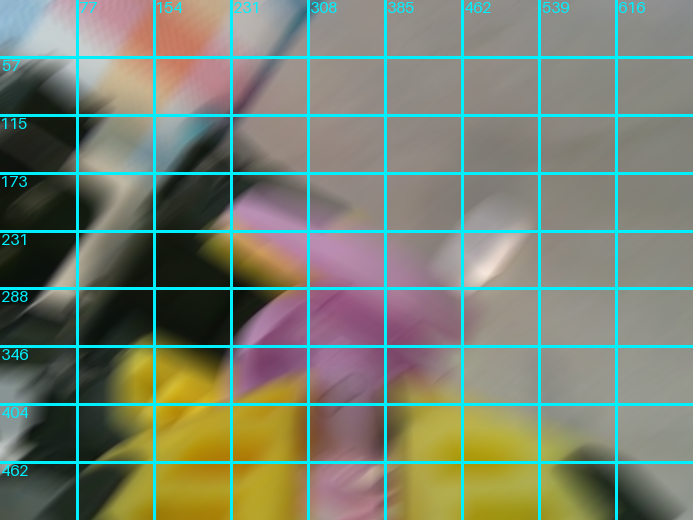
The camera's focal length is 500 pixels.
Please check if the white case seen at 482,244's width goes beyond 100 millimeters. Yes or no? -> No.
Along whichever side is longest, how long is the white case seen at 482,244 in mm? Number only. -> 58
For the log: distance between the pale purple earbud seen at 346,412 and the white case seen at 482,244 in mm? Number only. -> 282
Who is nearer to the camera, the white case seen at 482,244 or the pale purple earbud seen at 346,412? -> pale purple earbud
